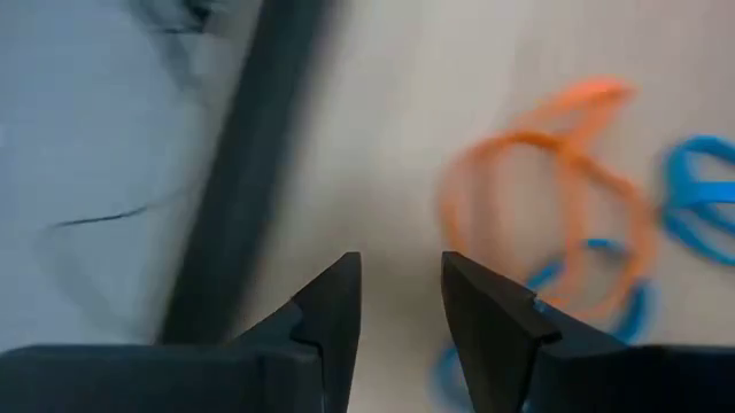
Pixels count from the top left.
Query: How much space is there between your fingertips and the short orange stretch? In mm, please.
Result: Looks like 81 mm.
